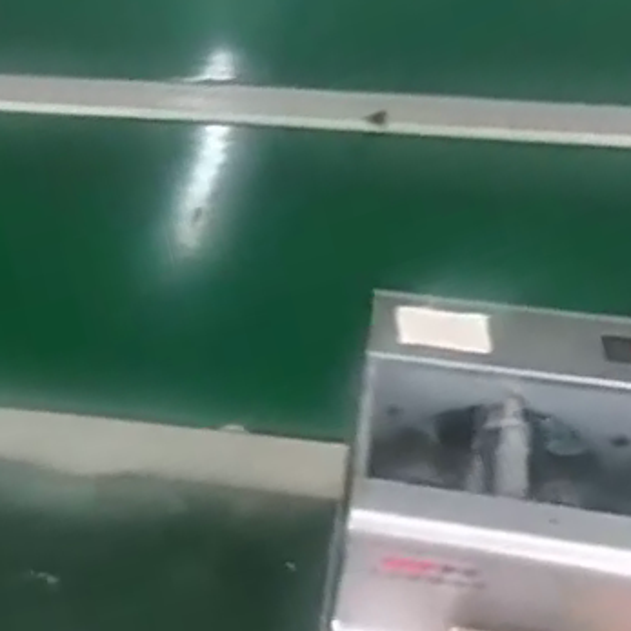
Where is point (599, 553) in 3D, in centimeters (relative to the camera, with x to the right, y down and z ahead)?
(9.5, 8.2, 36.6)

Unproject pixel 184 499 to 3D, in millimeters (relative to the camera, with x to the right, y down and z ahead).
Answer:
(-69, 97, 531)

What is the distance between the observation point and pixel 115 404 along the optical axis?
1.664 metres

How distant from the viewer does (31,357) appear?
1545 mm

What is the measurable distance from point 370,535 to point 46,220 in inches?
50.11

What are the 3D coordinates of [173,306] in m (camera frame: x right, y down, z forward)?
(-0.243, -0.015, 1.732)

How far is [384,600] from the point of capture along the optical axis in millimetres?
410

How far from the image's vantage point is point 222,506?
0.529 meters

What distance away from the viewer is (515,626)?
39.5cm

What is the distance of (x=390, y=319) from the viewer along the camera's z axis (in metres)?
0.432

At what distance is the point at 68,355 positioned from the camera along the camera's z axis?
62.94 inches

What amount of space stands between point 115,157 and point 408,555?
1294mm

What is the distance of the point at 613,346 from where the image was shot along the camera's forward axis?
42.8 cm

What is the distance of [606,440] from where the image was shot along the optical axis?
0.444m

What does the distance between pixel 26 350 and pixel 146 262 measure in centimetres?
25.4
